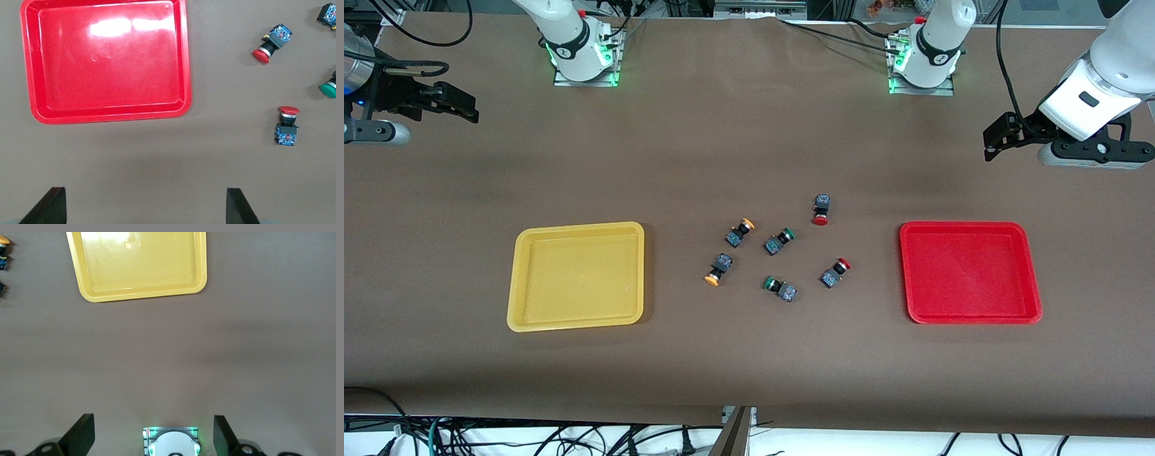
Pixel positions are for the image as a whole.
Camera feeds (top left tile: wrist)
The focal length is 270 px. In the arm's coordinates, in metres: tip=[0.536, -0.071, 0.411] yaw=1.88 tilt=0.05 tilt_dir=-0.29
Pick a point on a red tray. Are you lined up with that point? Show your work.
Red tray: pixel (104, 52)
Where the gripper would land: (164, 95)
Error right in the picture ~ -0.125 m
Error up in the picture ~ 0.093 m
Picture right, in the arm's axes = (cos(yaw), sin(yaw)) = (cos(1.88), sin(1.88)) = (-0.304, 0.953)
Picture up, in the arm's axes = (-sin(yaw), cos(yaw)) = (-0.953, -0.304)
Move = error right * picture right + error up * picture up = -0.125 * (-0.304, 0.953) + 0.093 * (-0.953, -0.304) = (-0.051, -0.147) m
New position = tip + move = (0.536, -0.071) + (-0.051, -0.147) = (0.485, -0.218) m
Length of the move = sqrt((-0.051)**2 + (-0.147)**2) = 0.156 m
Lined up (within 0.02 m)? 0.156 >= 0.02, so no
